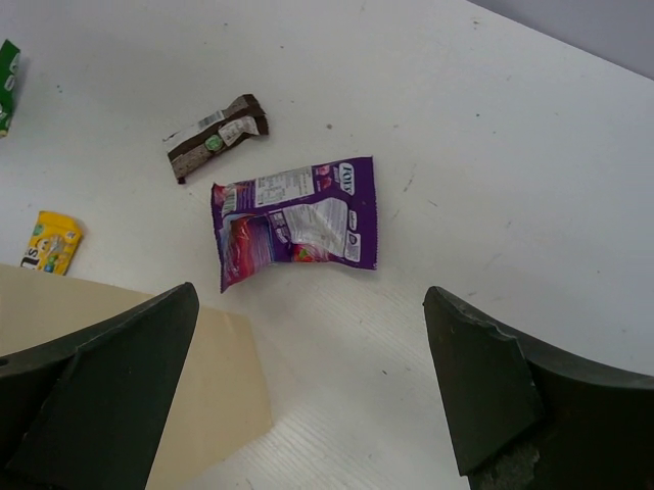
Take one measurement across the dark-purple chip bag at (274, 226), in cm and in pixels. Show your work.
Physical size ≈ 16.0 cm
Edges: (216, 235), (376, 211)
Size in pixels = √((376 − 216)² + (235 − 211)²) = 162 px
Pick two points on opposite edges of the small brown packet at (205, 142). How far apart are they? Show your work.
Physical size ≈ 11.8 cm
Edges: (170, 163), (261, 110)
Size in pixels = √((261 − 170)² + (163 − 110)²) = 105 px
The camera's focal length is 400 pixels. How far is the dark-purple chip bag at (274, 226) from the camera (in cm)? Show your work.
Depth = focal length × physical size ÷ size in pixels = 400 × 16.0 ÷ 162 = 39.5 cm
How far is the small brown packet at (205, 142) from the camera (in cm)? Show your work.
Depth = focal length × physical size ÷ size in pixels = 400 × 11.8 ÷ 105 = 45.0 cm
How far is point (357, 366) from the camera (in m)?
0.379
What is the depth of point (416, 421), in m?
0.360
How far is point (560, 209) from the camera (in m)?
0.387
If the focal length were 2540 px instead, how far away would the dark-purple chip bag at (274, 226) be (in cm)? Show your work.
Depth = focal length × physical size ÷ size in pixels = 2540 × 16.0 ÷ 162 = 250.9 cm
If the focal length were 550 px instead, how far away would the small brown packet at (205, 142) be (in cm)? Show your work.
Depth = focal length × physical size ÷ size in pixels = 550 × 11.8 ÷ 105 = 61.8 cm
